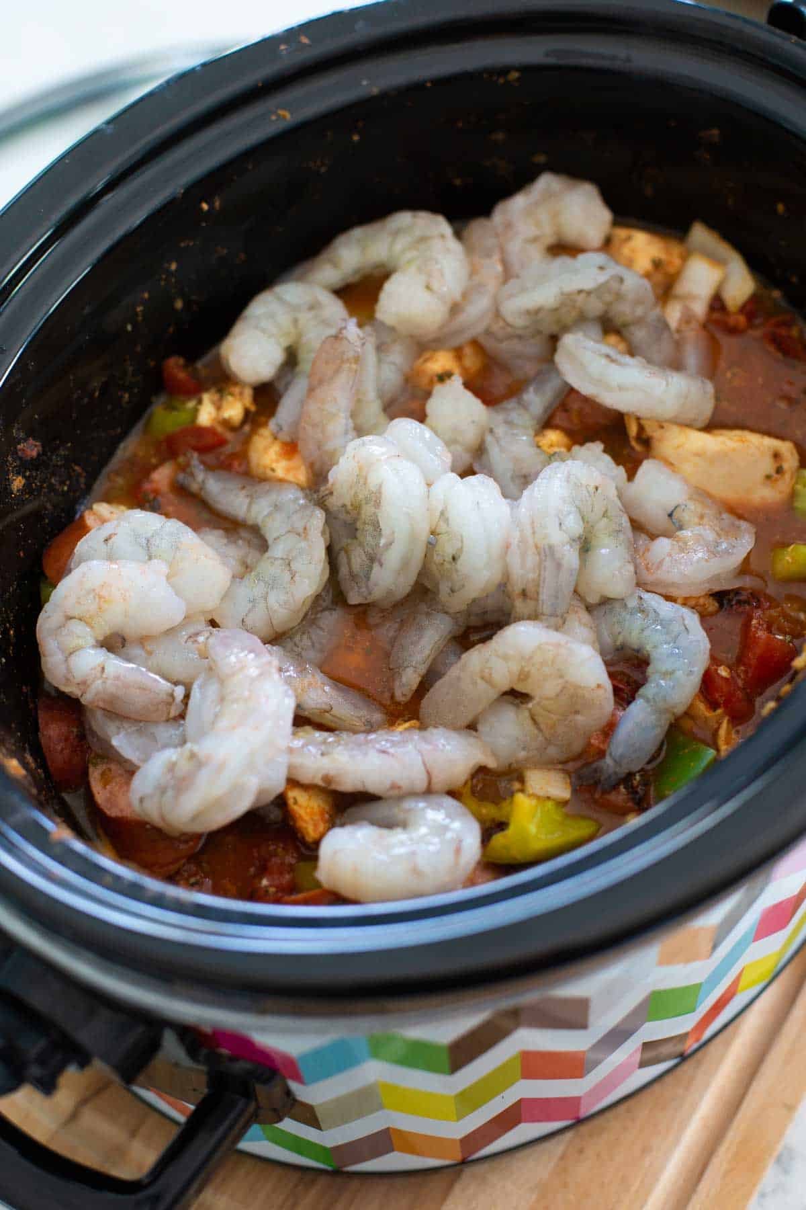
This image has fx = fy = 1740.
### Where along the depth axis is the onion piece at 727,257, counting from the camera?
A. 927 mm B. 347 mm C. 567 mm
C. 567 mm

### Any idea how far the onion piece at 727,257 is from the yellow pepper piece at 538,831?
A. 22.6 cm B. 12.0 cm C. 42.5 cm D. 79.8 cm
A. 22.6 cm

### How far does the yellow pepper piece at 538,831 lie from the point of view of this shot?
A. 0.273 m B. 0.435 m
B. 0.435 m

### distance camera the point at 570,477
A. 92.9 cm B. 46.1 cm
B. 46.1 cm

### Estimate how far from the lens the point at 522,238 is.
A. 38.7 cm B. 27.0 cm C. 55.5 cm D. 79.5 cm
C. 55.5 cm

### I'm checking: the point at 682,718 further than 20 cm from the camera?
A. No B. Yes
B. Yes

